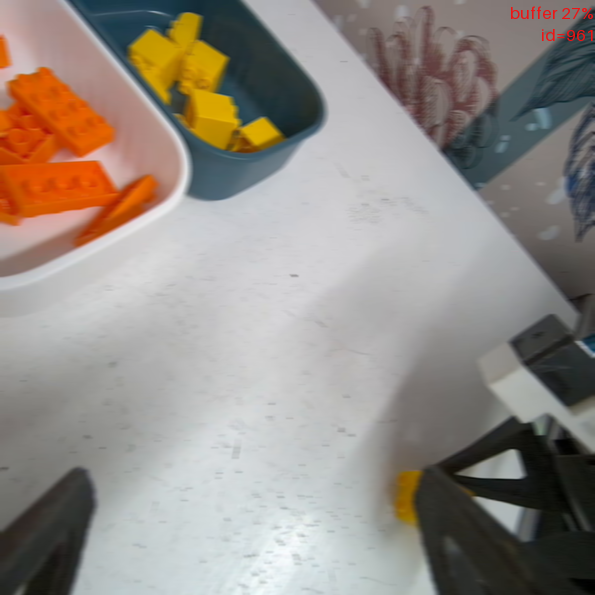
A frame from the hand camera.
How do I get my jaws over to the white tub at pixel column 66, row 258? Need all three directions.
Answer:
It's 8.8 centimeters left, 2.8 centimeters up and 9.1 centimeters forward.
